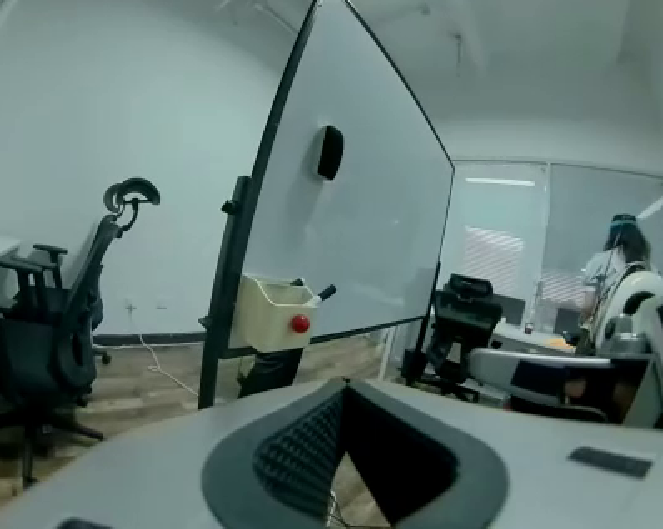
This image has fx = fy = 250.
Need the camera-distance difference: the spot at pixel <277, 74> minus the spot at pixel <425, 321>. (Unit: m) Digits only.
0.89

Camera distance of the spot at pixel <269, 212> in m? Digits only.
0.46

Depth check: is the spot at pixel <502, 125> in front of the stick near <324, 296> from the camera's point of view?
no

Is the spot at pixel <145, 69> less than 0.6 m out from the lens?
no

